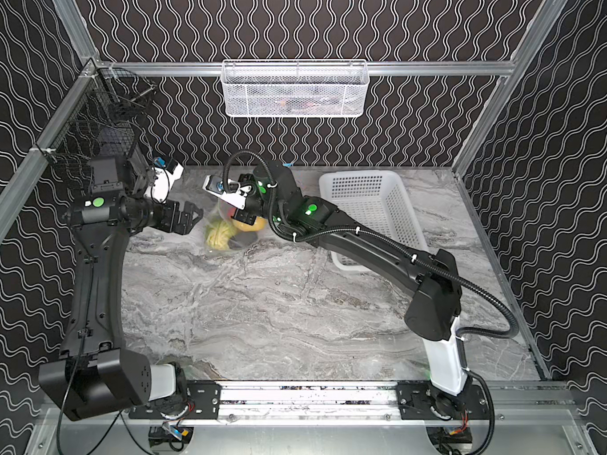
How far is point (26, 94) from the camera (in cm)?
71.0
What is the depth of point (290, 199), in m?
0.596
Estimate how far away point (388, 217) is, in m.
1.081
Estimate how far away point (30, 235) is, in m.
0.716
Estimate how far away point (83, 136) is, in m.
0.923
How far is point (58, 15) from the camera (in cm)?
82.0
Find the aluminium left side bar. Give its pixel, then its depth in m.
(21, 177), 0.666 m
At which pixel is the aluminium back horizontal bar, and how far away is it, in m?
(102, 67), 0.927 m
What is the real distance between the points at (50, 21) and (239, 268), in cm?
78.5
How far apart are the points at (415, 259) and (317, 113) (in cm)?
55.0
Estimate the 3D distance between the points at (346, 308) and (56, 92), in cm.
92.2
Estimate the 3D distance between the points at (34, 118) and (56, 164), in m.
0.108
